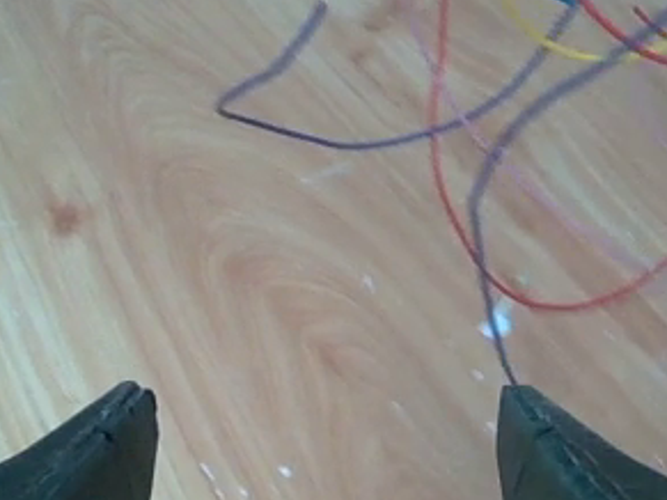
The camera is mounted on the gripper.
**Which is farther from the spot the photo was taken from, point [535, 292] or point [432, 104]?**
point [432, 104]

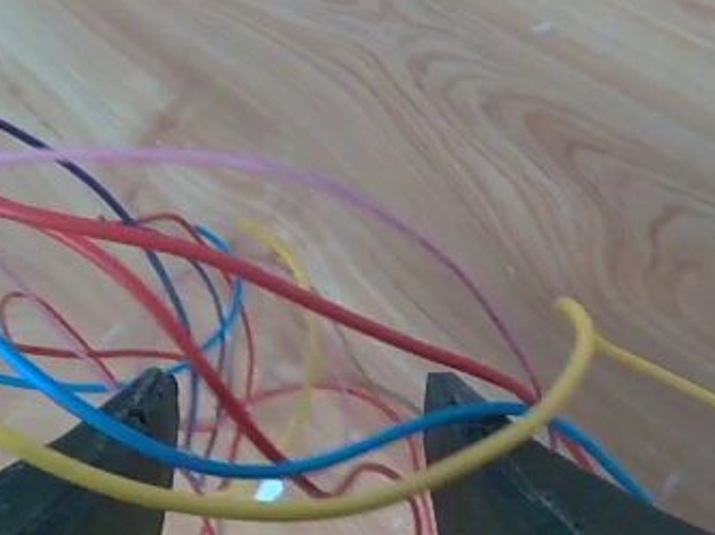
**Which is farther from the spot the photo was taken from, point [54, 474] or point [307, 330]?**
point [307, 330]

